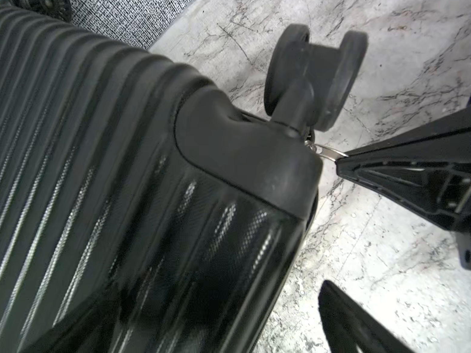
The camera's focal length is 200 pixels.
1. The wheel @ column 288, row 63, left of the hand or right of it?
right
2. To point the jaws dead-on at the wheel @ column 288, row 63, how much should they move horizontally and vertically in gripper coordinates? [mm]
right by 31, up by 88
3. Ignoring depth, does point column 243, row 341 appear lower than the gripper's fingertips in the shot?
yes
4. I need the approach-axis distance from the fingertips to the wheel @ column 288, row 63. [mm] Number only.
31
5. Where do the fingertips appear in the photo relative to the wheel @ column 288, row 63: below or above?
below
